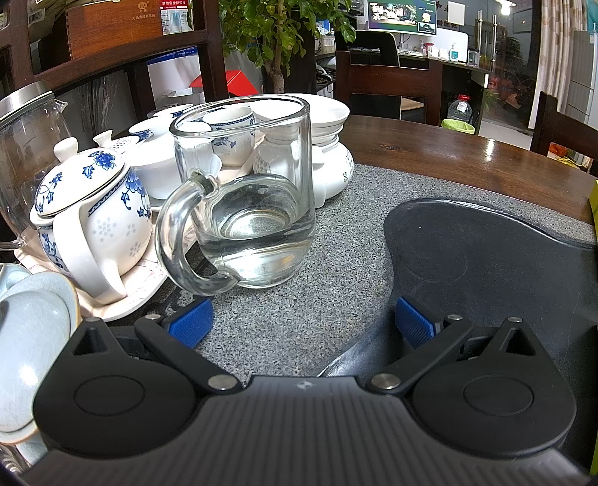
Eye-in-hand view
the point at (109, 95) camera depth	0.632 meters
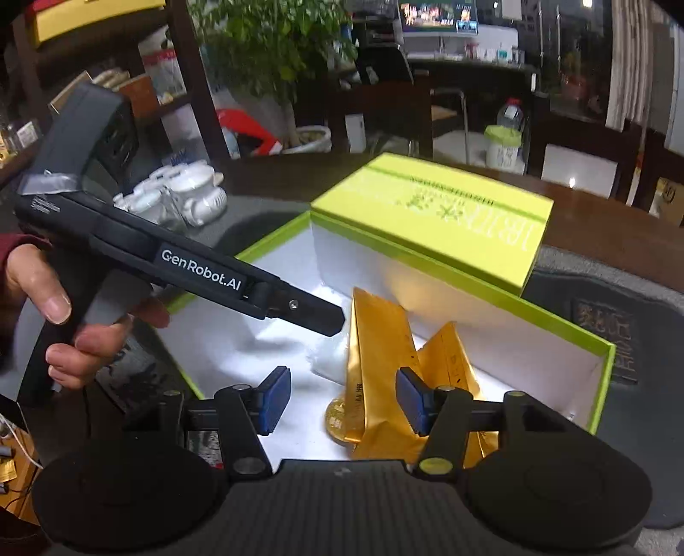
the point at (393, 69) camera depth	1.283 meters
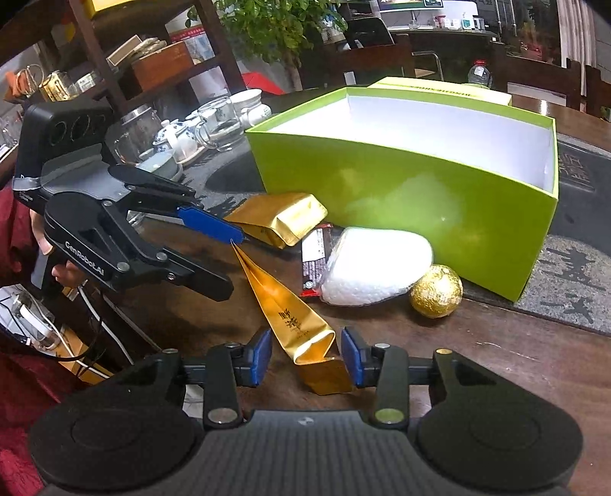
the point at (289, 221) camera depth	0.245 meters
